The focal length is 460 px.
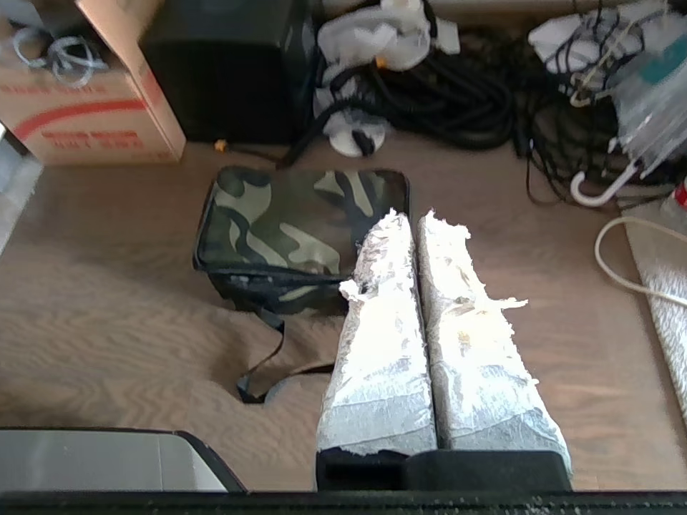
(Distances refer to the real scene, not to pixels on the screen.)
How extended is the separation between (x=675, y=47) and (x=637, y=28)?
0.416 m

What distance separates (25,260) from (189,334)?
392 mm

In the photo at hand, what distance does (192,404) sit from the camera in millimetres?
753

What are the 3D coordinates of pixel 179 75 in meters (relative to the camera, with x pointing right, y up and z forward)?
(-0.301, 0.337, 0.875)

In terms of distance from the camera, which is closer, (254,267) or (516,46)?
(254,267)

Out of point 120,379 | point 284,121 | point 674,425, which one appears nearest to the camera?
point 674,425

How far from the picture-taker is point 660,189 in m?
0.855

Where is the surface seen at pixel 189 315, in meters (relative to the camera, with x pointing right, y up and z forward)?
(-0.270, -0.103, 0.835)

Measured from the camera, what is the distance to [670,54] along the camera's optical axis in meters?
0.666

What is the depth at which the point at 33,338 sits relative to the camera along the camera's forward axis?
84.3 cm

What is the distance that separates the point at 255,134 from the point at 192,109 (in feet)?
0.426

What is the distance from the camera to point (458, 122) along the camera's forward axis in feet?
3.166

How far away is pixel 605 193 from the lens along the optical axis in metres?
0.830

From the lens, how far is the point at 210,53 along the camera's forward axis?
2.705ft

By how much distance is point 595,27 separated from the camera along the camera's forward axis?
99.8 centimetres

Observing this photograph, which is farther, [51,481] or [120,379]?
[120,379]

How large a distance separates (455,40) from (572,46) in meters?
0.274

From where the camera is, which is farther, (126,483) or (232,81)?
(232,81)

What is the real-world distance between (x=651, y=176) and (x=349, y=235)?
63.0cm

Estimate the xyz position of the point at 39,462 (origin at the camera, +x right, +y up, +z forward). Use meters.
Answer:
(-0.307, -0.207, 0.482)

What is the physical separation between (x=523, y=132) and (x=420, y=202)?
10.94 inches

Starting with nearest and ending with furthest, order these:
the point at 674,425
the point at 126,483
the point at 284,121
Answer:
1. the point at 126,483
2. the point at 674,425
3. the point at 284,121

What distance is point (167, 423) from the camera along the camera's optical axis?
744 millimetres
